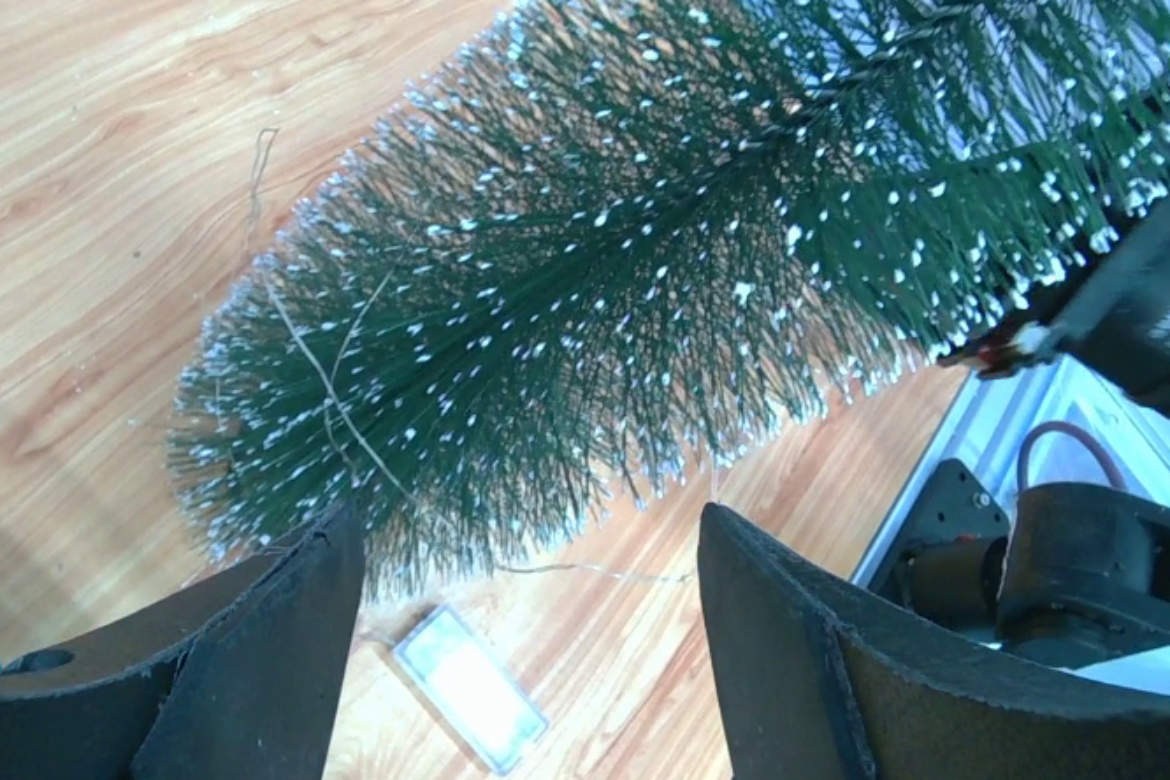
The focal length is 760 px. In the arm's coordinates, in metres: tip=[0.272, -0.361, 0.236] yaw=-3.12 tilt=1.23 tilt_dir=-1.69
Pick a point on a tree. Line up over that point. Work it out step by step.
Tree: at (700, 202)
Spot straight below the gripper: (468, 545)
Offset right in the picture ≈ 0.023 m
Offset up in the picture ≈ 0.059 m
Picture right, in the arm's axes = (cos(yaw), sin(yaw)) = (cos(-3.12), sin(-3.12)) = (-1.000, -0.022)
Picture up, in the arm's axes = (-sin(yaw), cos(yaw)) = (0.022, -1.000)
Move = offset right × picture right + offset up × picture up = 0.023 × (-1.000, -0.022) + 0.059 × (0.022, -1.000) = (-0.022, -0.060) m
Target = tip + move = (0.272, -0.361) + (-0.022, -0.060) = (0.250, -0.421) m
Distance to move = √((-0.022)² + (-0.060)²) = 0.064 m
Lined up before moving (within 0.02 m)? 0.064 ≥ 0.02, so no
